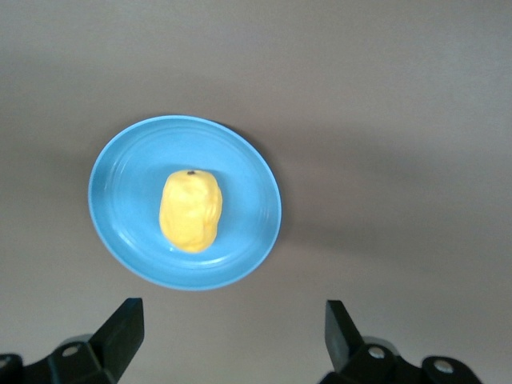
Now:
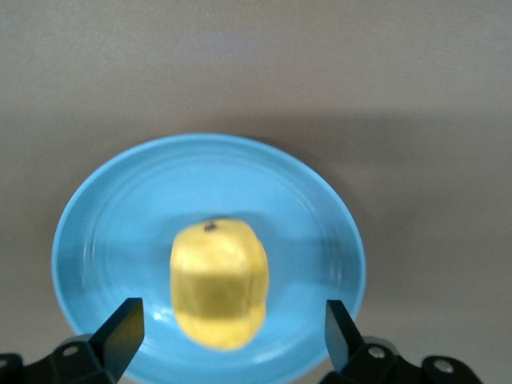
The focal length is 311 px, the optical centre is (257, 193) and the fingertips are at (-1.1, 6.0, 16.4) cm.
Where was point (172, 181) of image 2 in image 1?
[174, 141]
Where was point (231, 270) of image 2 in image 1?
[198, 199]
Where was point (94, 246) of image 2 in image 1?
[118, 169]
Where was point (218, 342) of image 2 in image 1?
[183, 242]
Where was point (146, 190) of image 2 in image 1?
[156, 143]
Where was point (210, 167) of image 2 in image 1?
[199, 138]
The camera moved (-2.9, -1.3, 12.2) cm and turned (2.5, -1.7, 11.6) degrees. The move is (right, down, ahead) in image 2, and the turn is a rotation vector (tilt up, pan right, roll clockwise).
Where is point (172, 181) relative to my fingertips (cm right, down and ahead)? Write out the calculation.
In image 1: (174, 141)
Lens distortion: small
Corrected for the turn = (174, 141) rotated by (-2.5, 1.7, -11.6) degrees = (177, 172)
Disparity in y = 172 - 181 = -9 px, too small to triangulate
Depth ≈ 19.3 cm
Right of the camera = (x - centre x) × depth / focal length = (172 - 257) × 19.3 / 311 = -5.3 cm
Down from the camera = (y - centre y) × depth / focal length = (181 - 193) × 19.3 / 311 = -0.7 cm
Offset = (right, down, depth) - fingertips = (-5.3, -0.7, 19.3) - (-1.1, 6.0, 16.4) = (-4.2, -6.7, 2.9) cm
If I closed now, would that point be between the fingertips? no
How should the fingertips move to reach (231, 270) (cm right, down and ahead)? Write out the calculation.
In image 1: (198, 199)
Lens distortion: small
Corrected for the turn = (198, 199) rotated by (-2.5, 1.7, -11.6) degrees = (211, 223)
Disparity in y = 223 - 270 = -47 px
Pixels from centre = 223 - 193 = 30 px
Depth = (focal length × move down - pixels from centre × move ahead) / disparity = (311 × (-1.3) - 30 × 12.2) / (-47) = (-404.3 - 366) / (-47) = -770.3 / (-47) = 16.4 cm
Right of the camera = (x - centre x) × depth / focal length = (231 - 257) × 16.4 / 311 = -1.4 cm
Down from the camera = (y - centre y) × depth / focal length = (270 - 193) × 16.4 / 311 = 4.1 cm
Offset = (right, down, depth) - fingertips = (-1.4, 4.1, 16.4) - (-1.1, 6.0, 16.4) = (-0.3, -1.9, 0.0) cm
If I closed now, would that point be between the fingertips? no
